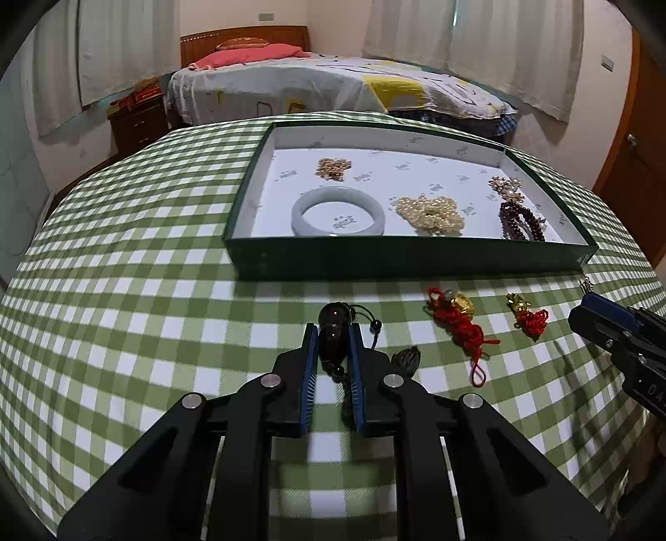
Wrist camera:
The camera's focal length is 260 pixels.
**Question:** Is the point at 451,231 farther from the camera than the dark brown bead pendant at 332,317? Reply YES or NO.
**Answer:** YES

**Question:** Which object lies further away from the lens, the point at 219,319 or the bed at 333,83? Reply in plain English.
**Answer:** The bed at 333,83, by depth.

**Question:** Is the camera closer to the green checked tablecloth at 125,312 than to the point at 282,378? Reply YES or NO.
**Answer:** NO

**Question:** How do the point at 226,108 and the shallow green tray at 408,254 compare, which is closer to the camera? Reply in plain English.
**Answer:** The closer one is the shallow green tray at 408,254.

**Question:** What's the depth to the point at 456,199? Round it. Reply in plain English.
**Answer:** 0.23m or so.

